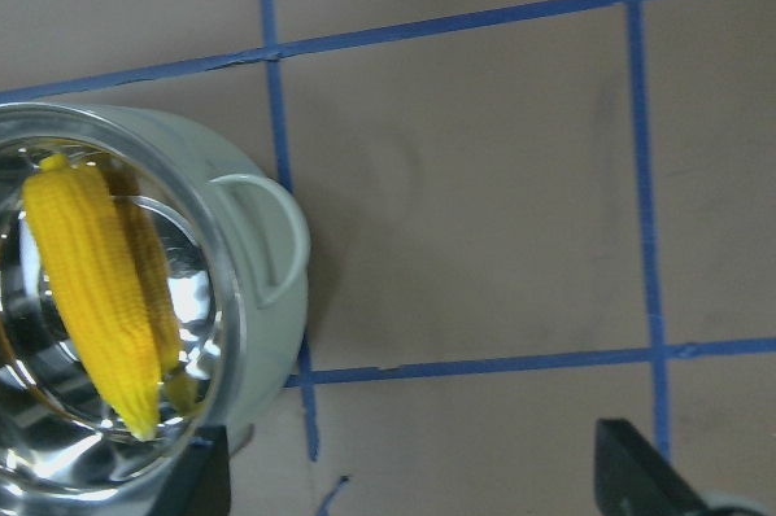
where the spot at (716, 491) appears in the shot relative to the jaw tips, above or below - below
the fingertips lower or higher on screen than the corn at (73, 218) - lower
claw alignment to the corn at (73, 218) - left by 19cm, up by 4cm
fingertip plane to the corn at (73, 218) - 20cm
